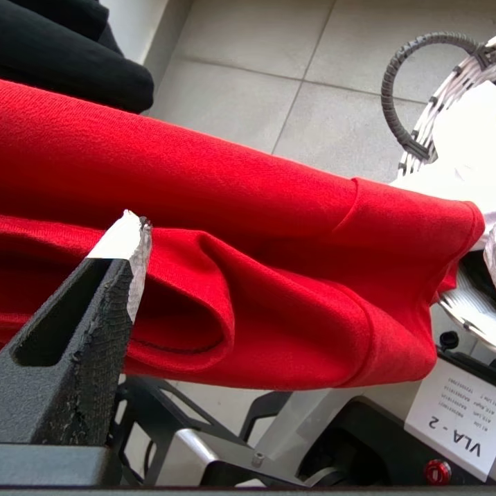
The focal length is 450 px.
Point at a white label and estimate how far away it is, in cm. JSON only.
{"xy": [462, 411], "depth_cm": 51.5}
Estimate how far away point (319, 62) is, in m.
1.106
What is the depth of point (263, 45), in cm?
125.2
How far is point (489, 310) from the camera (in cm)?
48.5
